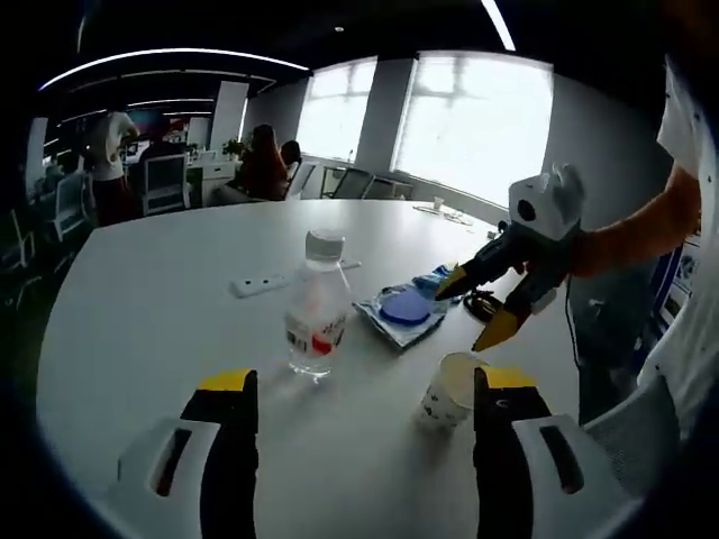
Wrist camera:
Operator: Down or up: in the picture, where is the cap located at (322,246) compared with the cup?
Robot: up
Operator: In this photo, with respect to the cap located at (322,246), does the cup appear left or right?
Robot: right
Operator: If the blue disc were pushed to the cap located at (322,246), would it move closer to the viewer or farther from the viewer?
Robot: closer
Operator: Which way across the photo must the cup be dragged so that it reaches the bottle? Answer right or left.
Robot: left
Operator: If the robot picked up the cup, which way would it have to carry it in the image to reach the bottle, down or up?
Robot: up
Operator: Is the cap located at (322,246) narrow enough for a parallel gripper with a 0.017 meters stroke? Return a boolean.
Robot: false
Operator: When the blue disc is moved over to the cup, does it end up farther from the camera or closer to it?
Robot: closer
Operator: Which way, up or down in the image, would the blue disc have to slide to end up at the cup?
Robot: down
